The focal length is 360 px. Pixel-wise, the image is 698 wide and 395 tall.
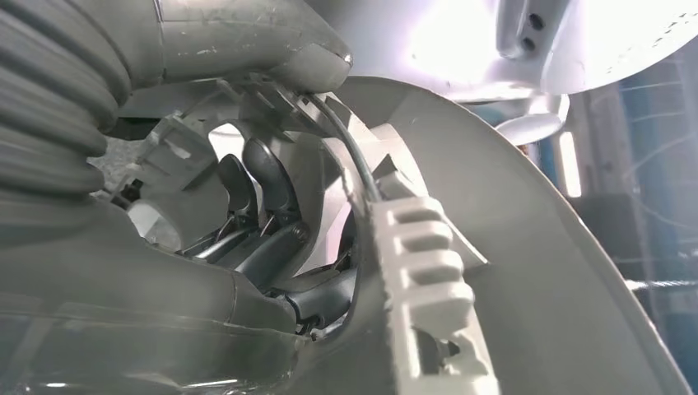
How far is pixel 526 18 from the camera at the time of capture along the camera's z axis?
14.5 centimetres

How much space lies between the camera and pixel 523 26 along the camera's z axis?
149mm

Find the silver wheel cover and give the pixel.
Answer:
(510, 272)
